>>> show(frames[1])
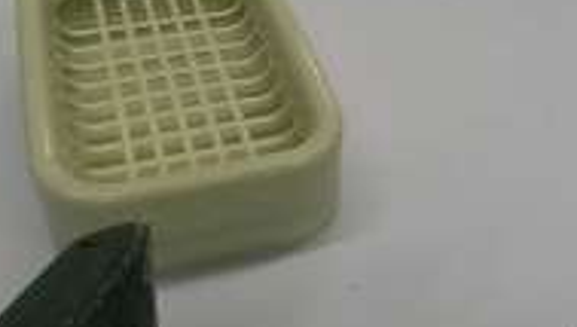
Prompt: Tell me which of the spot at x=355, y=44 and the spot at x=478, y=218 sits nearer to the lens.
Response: the spot at x=478, y=218

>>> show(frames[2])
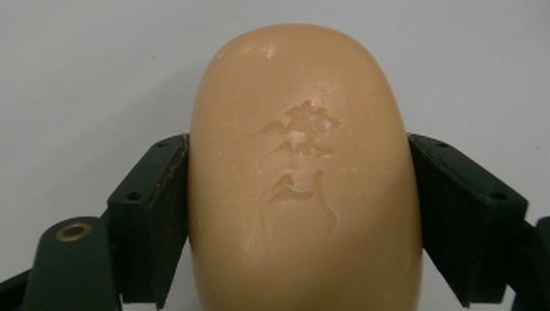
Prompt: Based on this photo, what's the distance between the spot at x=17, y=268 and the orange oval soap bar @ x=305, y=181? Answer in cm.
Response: about 11.6 cm

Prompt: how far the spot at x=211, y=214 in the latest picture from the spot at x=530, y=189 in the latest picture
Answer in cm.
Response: about 13.8 cm

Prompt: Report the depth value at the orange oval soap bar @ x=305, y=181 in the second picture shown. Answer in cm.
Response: about 7.7 cm

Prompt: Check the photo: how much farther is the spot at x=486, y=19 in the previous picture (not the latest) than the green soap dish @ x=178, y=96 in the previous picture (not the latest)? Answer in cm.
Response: about 5.9 cm

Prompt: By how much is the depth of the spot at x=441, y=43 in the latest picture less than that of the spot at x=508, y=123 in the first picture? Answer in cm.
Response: 6.3 cm

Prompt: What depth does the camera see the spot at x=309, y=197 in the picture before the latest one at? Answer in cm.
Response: about 18.6 cm

